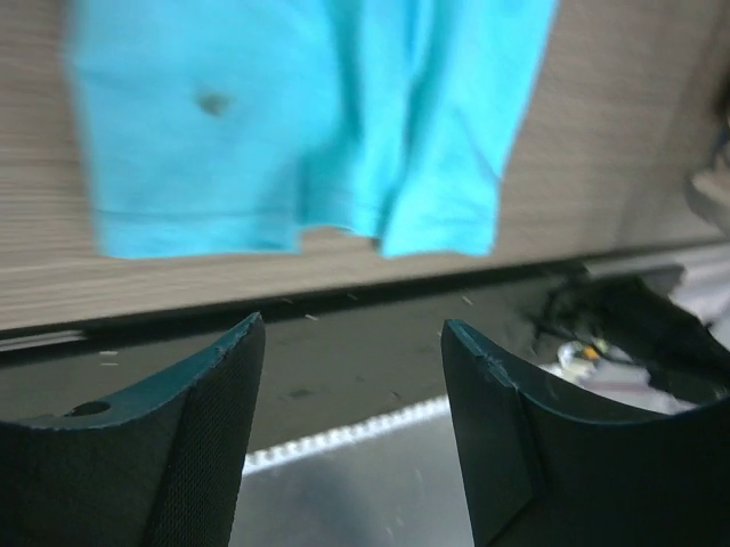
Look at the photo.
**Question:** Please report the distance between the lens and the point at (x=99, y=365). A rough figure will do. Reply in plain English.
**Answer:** From the lens, the point at (x=99, y=365) is about 22 cm away.

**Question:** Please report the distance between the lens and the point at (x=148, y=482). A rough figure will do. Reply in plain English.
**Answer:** From the lens, the point at (x=148, y=482) is about 7 cm away.

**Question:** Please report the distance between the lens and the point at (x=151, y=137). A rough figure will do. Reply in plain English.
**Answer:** From the lens, the point at (x=151, y=137) is about 18 cm away.

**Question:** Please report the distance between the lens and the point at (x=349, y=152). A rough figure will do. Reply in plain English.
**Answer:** From the lens, the point at (x=349, y=152) is about 22 cm away.

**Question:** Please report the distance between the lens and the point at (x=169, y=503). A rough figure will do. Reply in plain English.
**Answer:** From the lens, the point at (x=169, y=503) is about 8 cm away.

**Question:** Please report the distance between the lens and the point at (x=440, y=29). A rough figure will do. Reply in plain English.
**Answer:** From the lens, the point at (x=440, y=29) is about 21 cm away.

